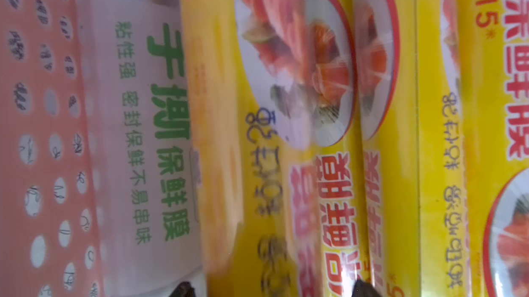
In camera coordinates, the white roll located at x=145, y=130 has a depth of 11 cm.
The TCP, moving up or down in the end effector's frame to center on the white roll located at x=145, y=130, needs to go 4 cm up.
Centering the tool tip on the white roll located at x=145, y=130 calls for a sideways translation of 5 cm left.
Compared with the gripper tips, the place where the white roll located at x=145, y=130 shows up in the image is higher.
